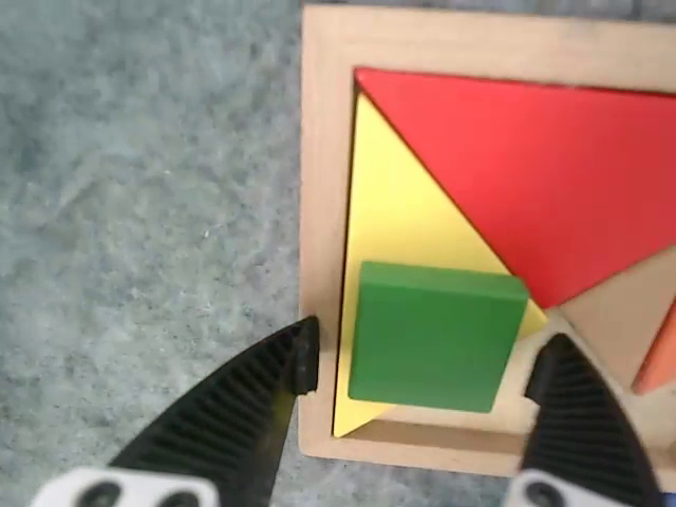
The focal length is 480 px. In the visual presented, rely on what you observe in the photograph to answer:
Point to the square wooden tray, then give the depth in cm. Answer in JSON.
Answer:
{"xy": [322, 211], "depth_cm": 11.0}

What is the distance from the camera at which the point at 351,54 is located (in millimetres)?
93

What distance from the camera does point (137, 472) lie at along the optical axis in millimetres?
75

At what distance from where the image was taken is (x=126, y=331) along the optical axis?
0.139 metres

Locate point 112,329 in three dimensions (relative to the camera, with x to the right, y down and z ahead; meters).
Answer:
(-0.063, 0.023, 0.139)

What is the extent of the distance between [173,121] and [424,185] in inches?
2.42

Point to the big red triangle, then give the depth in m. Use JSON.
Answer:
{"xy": [528, 169], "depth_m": 0.099}

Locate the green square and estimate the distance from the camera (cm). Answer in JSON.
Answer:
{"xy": [434, 332], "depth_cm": 11.3}

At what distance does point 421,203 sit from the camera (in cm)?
10.6

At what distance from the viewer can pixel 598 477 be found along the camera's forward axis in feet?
0.253

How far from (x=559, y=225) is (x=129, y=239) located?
10.5 cm

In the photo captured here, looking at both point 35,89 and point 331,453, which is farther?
point 331,453

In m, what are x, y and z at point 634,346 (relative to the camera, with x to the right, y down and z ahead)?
(0.076, 0.025, 0.122)

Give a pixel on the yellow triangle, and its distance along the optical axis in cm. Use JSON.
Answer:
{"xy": [396, 202], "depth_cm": 10.6}

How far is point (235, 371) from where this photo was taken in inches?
3.92

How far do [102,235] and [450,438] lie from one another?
0.380 ft

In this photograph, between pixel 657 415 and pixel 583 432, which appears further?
pixel 657 415

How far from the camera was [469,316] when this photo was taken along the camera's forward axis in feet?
0.359

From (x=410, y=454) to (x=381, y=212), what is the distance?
8.2 centimetres

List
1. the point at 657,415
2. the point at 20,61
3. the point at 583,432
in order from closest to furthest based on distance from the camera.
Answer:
1. the point at 583,432
2. the point at 20,61
3. the point at 657,415

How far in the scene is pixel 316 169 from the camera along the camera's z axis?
105 mm
